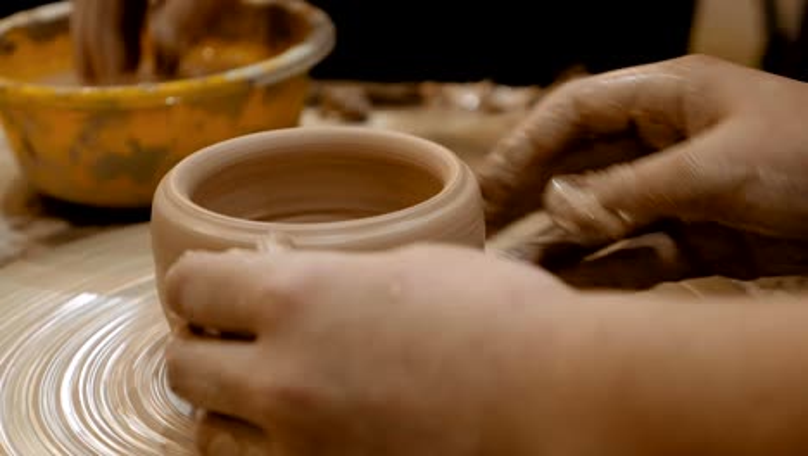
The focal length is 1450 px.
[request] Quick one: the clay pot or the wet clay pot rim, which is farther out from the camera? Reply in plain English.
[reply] Between the wet clay pot rim and the clay pot, the object deeper in the scene is the clay pot.
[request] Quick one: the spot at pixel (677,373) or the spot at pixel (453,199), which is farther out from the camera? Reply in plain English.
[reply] Between the spot at pixel (453,199) and the spot at pixel (677,373), the object deeper in the scene is the spot at pixel (453,199).
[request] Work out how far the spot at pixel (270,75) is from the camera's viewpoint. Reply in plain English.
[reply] The camera is separated from the spot at pixel (270,75) by 73.0 centimetres.
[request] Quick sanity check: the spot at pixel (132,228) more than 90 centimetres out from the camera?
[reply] no
